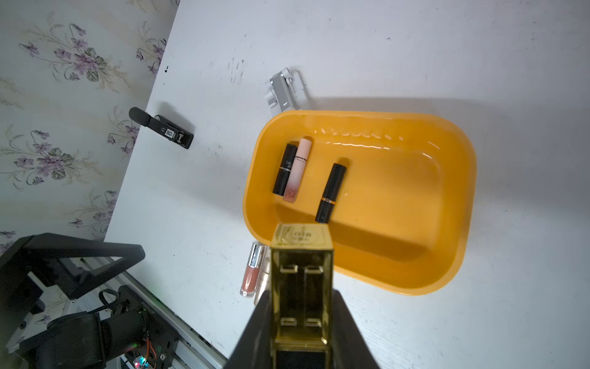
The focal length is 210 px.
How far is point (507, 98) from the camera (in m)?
0.232
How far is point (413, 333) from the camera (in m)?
0.233
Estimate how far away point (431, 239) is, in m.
0.238
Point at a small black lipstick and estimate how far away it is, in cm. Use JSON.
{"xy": [292, 149], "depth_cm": 31.2}
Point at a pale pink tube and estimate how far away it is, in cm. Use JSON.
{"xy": [292, 188], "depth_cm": 30.4}
